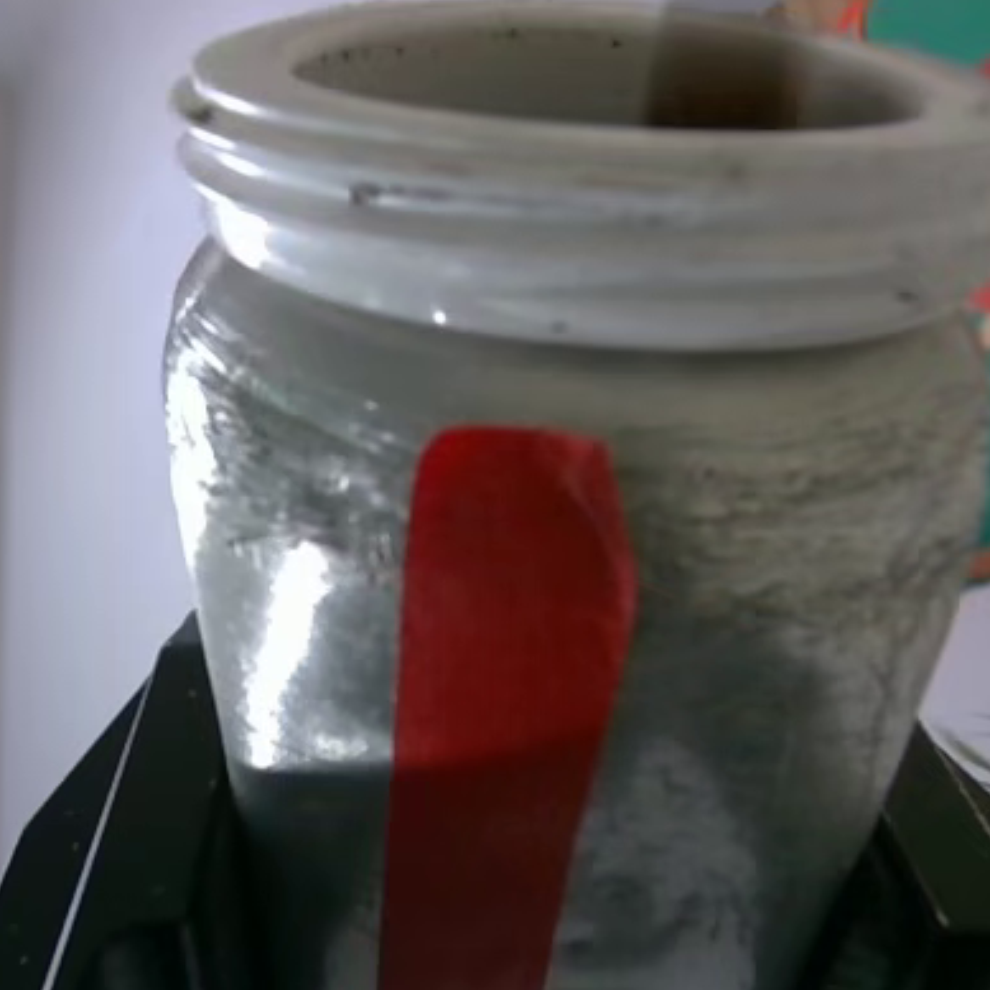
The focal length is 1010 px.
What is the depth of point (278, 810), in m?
0.062
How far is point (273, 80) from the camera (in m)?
0.061
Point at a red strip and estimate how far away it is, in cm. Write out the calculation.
Pixel: (495, 836)
Opposite edges: (393, 784), (586, 797)
Apparent size = √((586 - 393)² + (797 - 784)²) = 193 px
Physical size ≈ 1.1 cm
Distance = focal length · physical size / apparent size = 1010 · 1.1 / 193 = 5.8 cm
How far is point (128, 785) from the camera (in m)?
0.066
